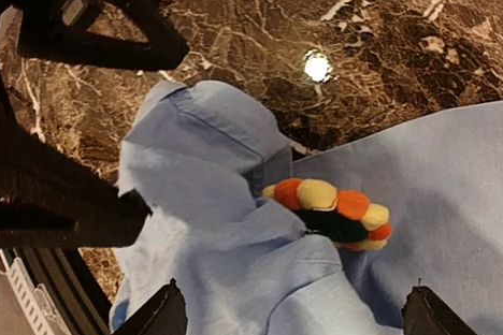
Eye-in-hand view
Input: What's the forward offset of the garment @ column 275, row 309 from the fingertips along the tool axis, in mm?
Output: The garment @ column 275, row 309 is 25 mm ahead.
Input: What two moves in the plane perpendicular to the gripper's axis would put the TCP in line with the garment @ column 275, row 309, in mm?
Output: It's 8 mm to the left and 38 mm down in the gripper's frame.
